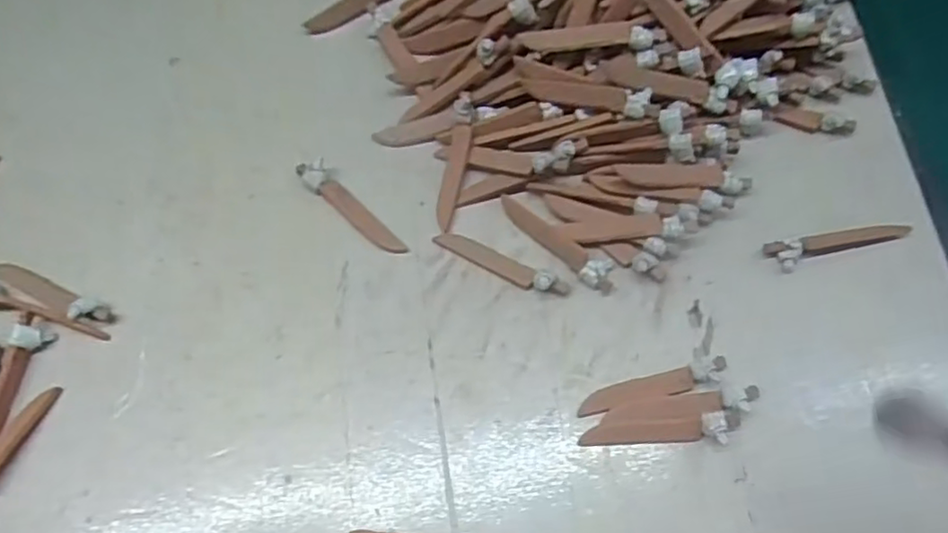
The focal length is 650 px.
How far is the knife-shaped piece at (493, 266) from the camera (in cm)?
26.1
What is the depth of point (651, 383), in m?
0.24
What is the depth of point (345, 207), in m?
0.27
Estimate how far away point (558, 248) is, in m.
0.26
